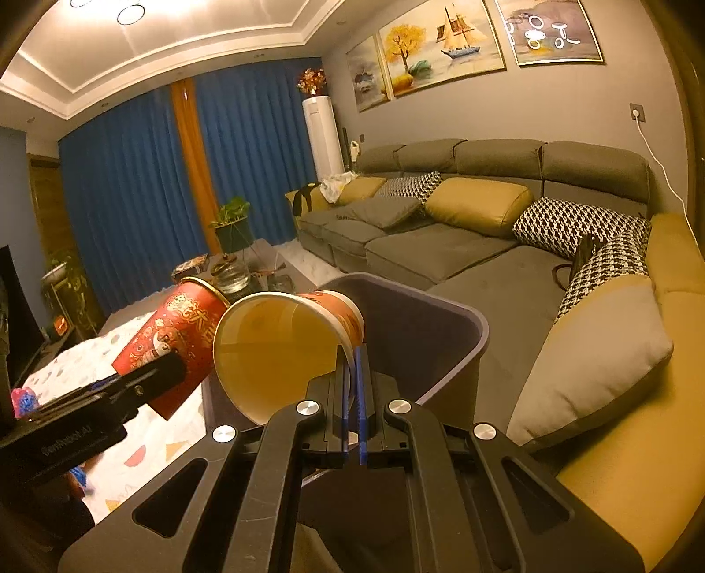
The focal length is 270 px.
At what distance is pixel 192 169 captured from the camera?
2.487 metres

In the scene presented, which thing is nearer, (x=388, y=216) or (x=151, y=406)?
(x=151, y=406)

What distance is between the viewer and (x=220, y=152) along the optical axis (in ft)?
8.491

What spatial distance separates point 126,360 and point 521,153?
5.505 ft

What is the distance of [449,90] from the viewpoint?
1518mm

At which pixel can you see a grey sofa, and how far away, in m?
(441, 247), 1.221 m

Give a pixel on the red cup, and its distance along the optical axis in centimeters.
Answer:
(176,340), 13.4 centimeters

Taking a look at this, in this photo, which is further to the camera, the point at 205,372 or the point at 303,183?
the point at 303,183

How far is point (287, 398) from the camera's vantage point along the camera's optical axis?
134 millimetres

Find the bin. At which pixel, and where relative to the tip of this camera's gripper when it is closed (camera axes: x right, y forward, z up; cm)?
[441, 326], offset (8.1, 10.8, 0.2)

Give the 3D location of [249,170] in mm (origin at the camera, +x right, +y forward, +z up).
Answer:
(-1189, 2815, 1380)

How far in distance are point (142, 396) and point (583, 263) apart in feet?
3.298

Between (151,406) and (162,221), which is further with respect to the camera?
(162,221)

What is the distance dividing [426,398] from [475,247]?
1.178 m

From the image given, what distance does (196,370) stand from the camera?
14.1 centimetres

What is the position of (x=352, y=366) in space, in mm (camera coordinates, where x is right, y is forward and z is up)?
(1, 105, -31)

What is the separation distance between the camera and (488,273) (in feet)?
3.017

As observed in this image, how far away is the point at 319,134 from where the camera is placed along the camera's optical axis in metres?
2.794

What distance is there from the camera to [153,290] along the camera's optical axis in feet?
8.626

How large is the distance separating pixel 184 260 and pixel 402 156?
2.582 metres
